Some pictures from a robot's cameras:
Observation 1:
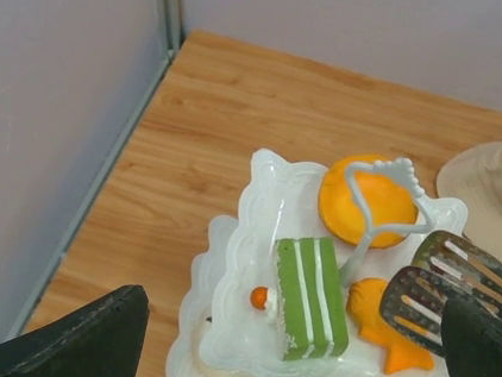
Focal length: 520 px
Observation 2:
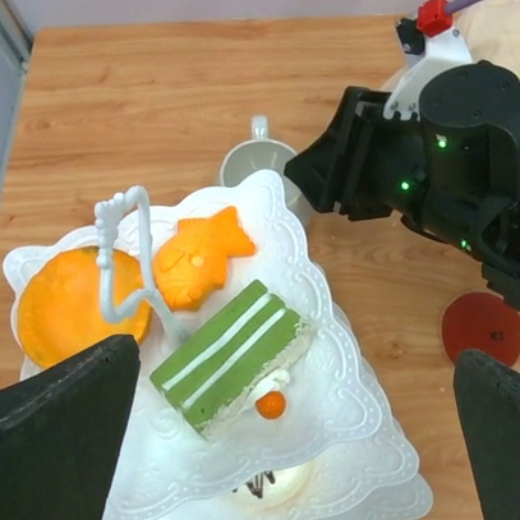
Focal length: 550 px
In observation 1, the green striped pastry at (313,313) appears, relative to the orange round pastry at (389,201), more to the left.
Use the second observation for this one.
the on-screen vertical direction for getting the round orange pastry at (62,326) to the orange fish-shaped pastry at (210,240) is up
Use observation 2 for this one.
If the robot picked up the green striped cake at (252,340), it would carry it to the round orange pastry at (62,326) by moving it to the left in the frame.
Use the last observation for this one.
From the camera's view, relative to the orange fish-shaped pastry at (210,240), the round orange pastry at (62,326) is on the left.
